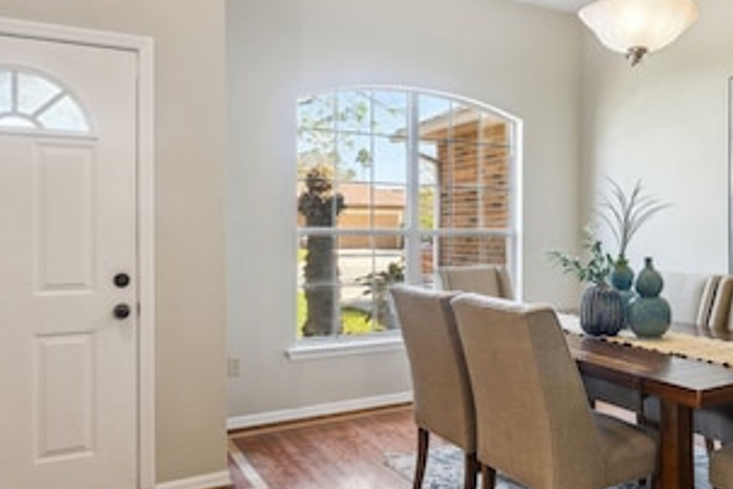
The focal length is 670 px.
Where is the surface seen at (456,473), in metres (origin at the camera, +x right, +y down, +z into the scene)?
(0.47, 1.14, 3.33)

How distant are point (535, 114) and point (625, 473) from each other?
138 inches

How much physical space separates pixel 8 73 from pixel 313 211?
1951 mm

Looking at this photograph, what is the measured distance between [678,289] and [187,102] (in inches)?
102

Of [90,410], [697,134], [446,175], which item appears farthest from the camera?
[446,175]

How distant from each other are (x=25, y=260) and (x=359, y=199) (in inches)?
84.1

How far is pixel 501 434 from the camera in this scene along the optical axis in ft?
7.70

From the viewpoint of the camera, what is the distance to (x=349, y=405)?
4.57 meters

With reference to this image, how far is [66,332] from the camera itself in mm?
3123

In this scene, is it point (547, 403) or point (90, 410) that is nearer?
point (547, 403)

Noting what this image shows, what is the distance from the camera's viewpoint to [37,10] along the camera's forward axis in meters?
3.04

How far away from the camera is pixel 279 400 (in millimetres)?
4399

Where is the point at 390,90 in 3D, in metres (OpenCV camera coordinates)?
(0.20, -1.08, 4.71)

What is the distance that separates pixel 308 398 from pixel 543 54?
10.3ft

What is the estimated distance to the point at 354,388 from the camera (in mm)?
4596

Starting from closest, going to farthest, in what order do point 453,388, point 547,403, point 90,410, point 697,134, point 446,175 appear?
point 547,403
point 453,388
point 90,410
point 697,134
point 446,175

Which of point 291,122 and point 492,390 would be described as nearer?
point 492,390

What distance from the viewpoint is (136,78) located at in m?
3.18

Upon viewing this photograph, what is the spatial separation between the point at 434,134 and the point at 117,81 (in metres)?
2.34

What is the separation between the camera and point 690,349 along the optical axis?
2402 millimetres

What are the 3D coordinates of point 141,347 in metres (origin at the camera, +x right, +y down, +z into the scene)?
(-0.96, 0.45, 3.23)

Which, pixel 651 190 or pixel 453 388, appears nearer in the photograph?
pixel 453 388

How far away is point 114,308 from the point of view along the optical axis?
3.18 meters
